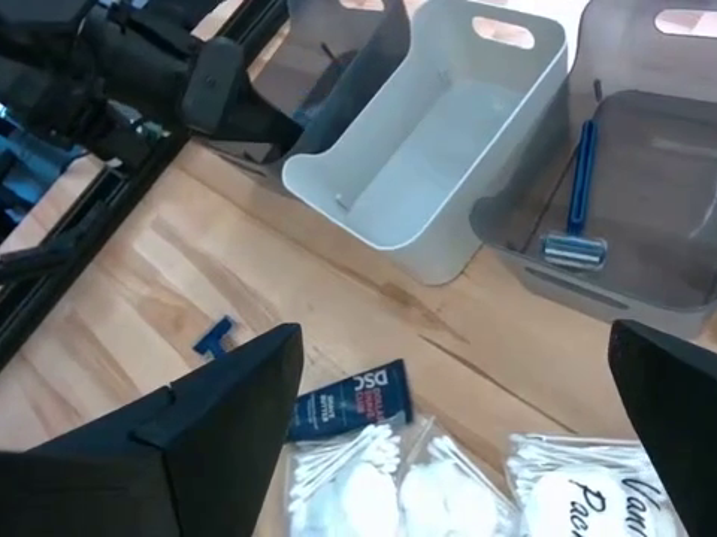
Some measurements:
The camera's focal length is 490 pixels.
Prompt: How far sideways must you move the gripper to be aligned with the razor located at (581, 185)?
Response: 10.1 centimetres right

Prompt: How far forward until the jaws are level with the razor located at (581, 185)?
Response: 24.3 centimetres

